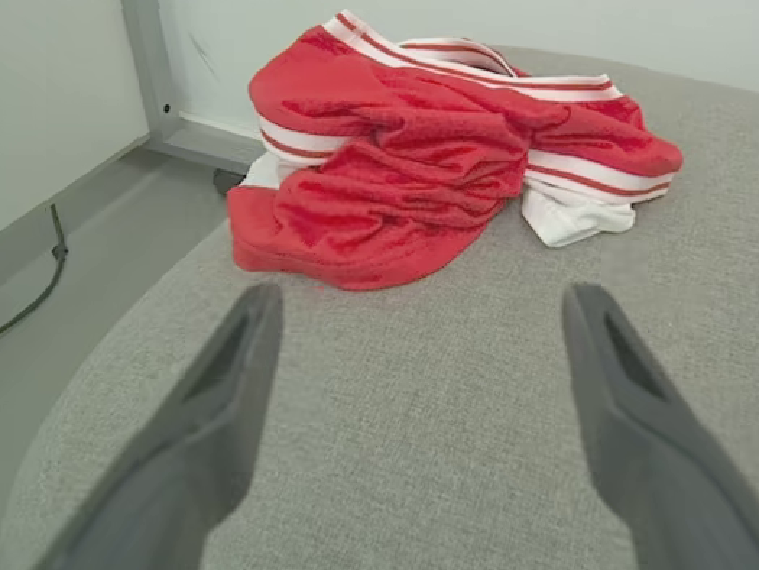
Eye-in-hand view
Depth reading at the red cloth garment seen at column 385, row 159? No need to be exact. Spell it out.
Thirty-four centimetres
